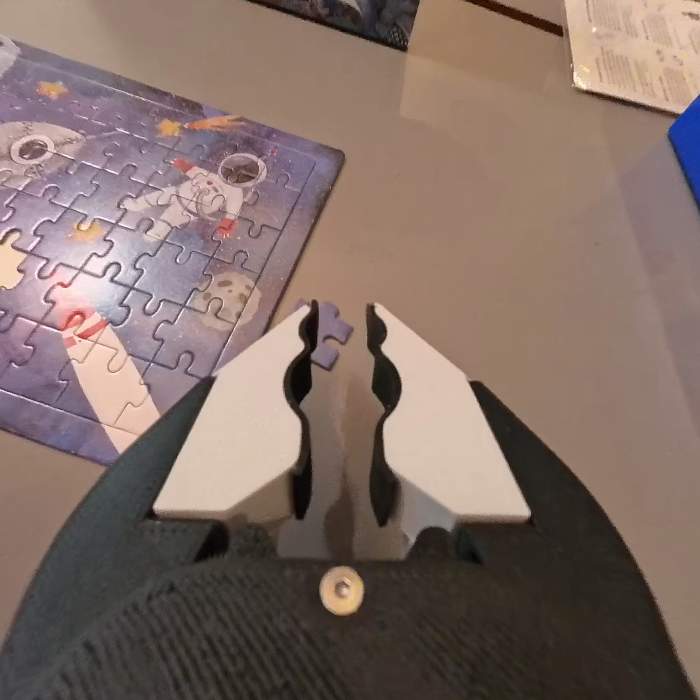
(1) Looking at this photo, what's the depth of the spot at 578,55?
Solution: Approximately 0.315 metres.
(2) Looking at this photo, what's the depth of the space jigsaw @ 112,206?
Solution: Approximately 0.194 metres.
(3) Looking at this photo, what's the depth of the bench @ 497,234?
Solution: Approximately 0.227 metres.
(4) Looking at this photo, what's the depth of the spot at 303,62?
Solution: Approximately 0.263 metres.
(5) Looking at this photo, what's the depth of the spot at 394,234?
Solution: Approximately 0.215 metres.
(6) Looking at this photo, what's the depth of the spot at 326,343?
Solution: Approximately 0.184 metres.
